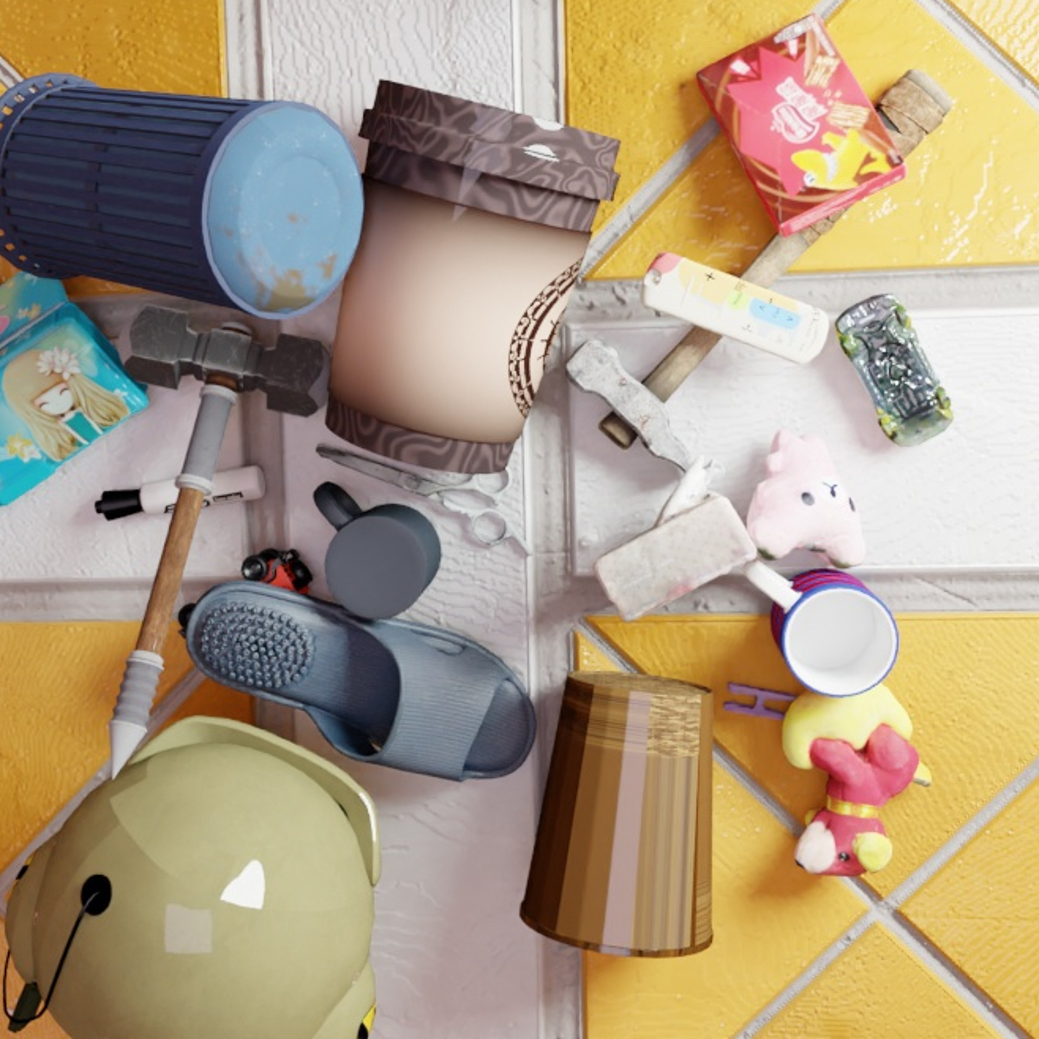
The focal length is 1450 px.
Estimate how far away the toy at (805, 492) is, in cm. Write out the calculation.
Opposite edges: (783, 431), (783, 559)
True size across the view: about 8.7 cm
Size in the image = 559 - 431 = 128 px
Depth = focal length * true size / size in the image = 1450 * 8.7 / 128 = 98.6 cm
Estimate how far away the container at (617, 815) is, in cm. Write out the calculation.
Opposite edges: (617, 672), (617, 956)
True size across the view: about 19.4 cm
Size in the image = 956 - 672 = 284 px
Depth = focal length * true size / size in the image = 1450 * 19.4 / 284 = 99.0 cm
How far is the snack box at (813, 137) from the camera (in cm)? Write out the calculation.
Opposite edges: (752, 43), (845, 209)
True size across the view: about 12.6 cm
Size in the image = sqrt((845 - 752)^2 + (209 - 43)^2) = 190 px
Depth = focal length * true size / size in the image = 1450 * 12.6 / 190 = 96.2 cm
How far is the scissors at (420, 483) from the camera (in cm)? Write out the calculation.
Opposite edges: (316, 449), (507, 487)
True size across the view: about 14.0 cm
Size in the image = sqrt((507 - 316)^2 + (487 - 449)^2) = 195 px
Depth = focal length * true size / size in the image = 1450 * 14.0 / 195 = 104.1 cm
